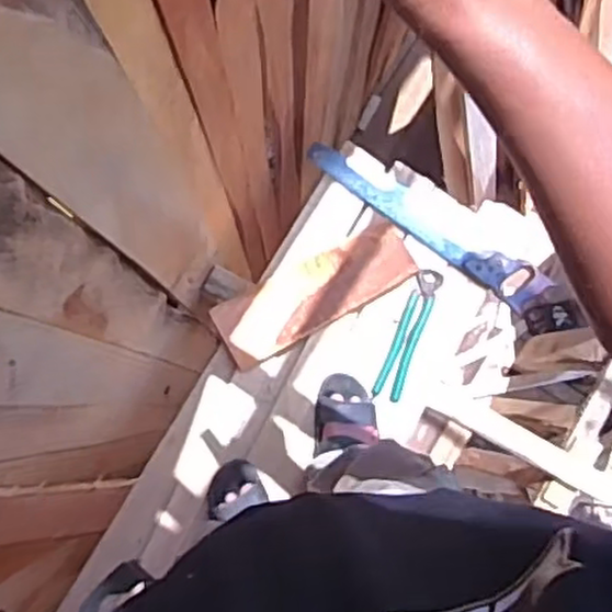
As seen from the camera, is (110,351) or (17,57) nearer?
(17,57)

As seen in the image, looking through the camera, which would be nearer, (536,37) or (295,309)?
(536,37)

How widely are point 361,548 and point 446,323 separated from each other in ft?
6.206

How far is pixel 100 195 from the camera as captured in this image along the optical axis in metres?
0.781

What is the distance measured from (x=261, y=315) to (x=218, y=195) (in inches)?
10.66

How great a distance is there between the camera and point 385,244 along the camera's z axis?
1.460 m

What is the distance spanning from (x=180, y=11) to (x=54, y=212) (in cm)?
21.0

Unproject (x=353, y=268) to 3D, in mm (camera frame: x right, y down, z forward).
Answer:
(86, -68, 1448)

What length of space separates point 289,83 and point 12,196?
2.314 feet

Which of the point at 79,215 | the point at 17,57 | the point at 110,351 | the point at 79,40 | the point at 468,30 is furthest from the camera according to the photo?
the point at 110,351

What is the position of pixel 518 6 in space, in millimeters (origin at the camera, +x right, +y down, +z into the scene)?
(86, -122, 324)

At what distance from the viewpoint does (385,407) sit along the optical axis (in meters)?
1.464

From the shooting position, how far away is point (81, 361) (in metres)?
1.037

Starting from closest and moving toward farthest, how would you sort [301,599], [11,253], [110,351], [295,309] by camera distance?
[301,599], [11,253], [110,351], [295,309]

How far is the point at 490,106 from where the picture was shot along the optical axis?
1.105ft

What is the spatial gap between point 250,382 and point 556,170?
3.685 feet

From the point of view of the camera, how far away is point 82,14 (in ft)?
1.881

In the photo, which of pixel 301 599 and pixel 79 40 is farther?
pixel 79 40

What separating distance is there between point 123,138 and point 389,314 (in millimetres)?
783

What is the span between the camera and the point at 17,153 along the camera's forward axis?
23.18 inches

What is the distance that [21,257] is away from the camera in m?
0.690

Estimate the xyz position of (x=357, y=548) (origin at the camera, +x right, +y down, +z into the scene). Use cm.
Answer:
(2.5, 11.7, 39.2)

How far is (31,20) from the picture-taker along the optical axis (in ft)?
1.707
